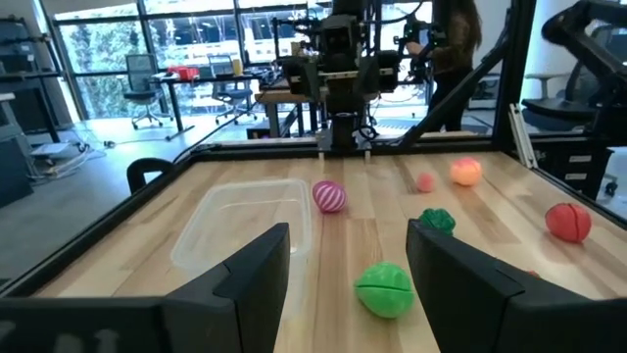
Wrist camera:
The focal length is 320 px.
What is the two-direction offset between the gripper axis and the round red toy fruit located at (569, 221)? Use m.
Right 0.303m, down 0.126m.
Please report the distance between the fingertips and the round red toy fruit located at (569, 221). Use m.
~0.415m.
